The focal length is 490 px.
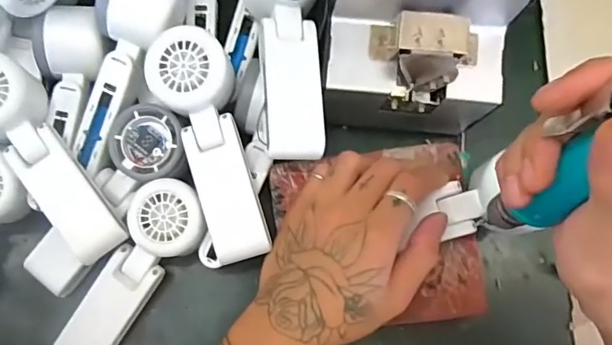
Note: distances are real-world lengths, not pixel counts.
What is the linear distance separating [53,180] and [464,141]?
32.8 centimetres

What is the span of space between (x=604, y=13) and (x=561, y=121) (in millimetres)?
328

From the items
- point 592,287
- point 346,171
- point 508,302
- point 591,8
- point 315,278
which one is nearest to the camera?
point 592,287

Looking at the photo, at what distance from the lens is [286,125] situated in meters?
0.347

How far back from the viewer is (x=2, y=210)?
34.3 centimetres

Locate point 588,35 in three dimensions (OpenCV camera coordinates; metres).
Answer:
(0.253, -0.122, 0.505)

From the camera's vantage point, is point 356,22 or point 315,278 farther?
point 356,22

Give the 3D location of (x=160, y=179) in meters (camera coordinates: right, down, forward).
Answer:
(-0.109, 0.006, 0.358)

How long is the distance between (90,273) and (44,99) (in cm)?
14.3

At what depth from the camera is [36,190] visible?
13.10 inches

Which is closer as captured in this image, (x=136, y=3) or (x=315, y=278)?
(x=315, y=278)

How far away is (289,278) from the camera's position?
12.72 inches

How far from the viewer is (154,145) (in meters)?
0.365

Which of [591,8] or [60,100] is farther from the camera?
[591,8]

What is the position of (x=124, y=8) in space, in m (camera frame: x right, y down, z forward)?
(-0.131, -0.116, 0.351)

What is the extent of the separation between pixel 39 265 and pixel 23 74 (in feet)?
0.473

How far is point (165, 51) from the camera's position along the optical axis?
1.118ft

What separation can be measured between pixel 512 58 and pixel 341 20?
190 millimetres

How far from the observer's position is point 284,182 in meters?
0.378

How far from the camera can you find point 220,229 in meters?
0.342

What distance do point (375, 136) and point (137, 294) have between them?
0.789 feet

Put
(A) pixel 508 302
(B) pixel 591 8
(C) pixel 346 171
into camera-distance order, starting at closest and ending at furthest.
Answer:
1. (C) pixel 346 171
2. (A) pixel 508 302
3. (B) pixel 591 8

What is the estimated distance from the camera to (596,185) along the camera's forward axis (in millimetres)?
208
